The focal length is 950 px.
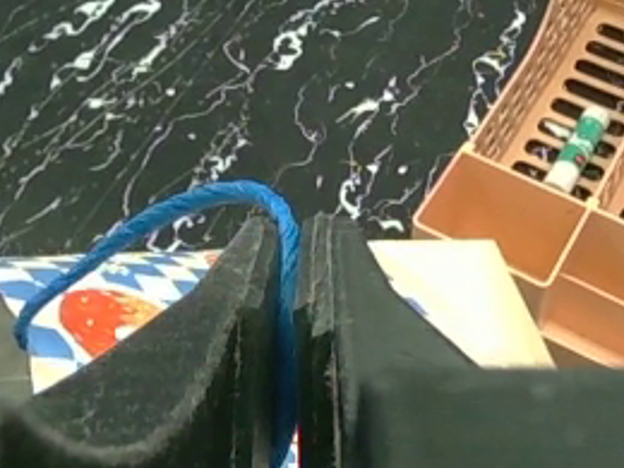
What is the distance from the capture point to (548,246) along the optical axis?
1.844 ft

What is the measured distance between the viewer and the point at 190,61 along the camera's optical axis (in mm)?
730

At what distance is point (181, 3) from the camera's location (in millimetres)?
769

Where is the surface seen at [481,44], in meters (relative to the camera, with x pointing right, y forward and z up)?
(0.134, 0.731, 0.150)

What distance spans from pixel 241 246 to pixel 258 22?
0.64 meters

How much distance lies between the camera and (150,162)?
674 mm

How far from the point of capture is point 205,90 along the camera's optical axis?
28.05 inches

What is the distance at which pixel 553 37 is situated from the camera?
2.141 feet

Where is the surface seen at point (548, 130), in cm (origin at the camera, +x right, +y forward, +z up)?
(17.0, 66.9, 7.4)

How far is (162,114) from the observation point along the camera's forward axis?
69.9cm

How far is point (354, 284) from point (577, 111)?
0.60m

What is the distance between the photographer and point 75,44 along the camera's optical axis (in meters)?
0.74

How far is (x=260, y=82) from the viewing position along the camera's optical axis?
2.342ft

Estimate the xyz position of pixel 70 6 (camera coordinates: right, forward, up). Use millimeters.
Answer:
(-199, 770, 189)

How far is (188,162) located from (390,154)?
0.14 metres
